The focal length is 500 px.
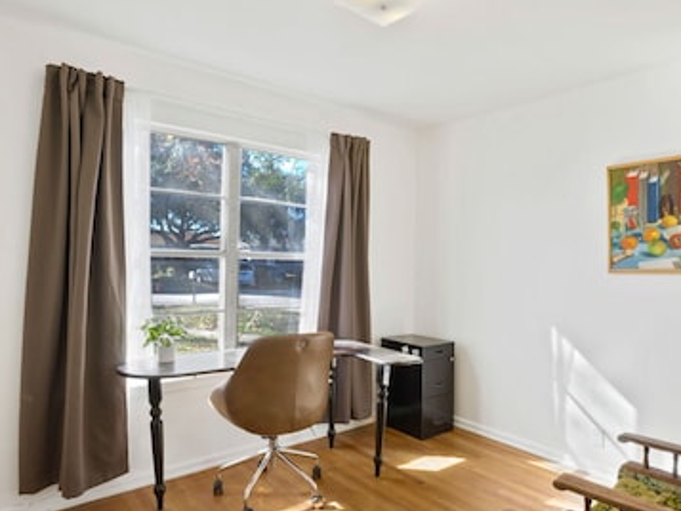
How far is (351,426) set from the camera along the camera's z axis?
398 centimetres

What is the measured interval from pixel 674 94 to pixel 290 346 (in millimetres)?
2618

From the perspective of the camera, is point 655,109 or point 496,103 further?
point 496,103

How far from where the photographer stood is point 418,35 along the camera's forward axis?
2.60m

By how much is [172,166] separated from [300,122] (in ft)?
3.26

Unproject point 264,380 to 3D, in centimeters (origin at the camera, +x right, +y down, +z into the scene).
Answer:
(-40, 66, 264)

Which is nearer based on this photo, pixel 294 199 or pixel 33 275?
pixel 33 275

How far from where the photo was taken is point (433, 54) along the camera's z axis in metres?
2.83

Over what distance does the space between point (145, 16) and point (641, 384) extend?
3421 millimetres

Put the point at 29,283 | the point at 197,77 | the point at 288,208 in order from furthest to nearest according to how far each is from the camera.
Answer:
the point at 288,208 > the point at 197,77 > the point at 29,283

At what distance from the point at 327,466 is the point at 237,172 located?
6.72ft

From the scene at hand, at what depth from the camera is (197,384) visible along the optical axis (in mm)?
3163

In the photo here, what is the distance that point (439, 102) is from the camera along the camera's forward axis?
12.0 feet

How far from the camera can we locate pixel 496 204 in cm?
378

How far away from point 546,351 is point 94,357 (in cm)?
286

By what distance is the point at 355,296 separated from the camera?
12.8 ft

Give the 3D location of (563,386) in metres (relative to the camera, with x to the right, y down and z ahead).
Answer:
(1.50, 0.87, 3.33)

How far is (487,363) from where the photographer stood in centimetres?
384

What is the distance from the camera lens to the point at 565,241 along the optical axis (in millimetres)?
3338

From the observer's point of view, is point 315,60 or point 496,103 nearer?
point 315,60

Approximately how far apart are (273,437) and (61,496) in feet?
3.66

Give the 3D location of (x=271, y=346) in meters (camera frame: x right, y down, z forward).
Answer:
(-0.35, 0.47, 2.62)

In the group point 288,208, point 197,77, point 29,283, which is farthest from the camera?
point 288,208
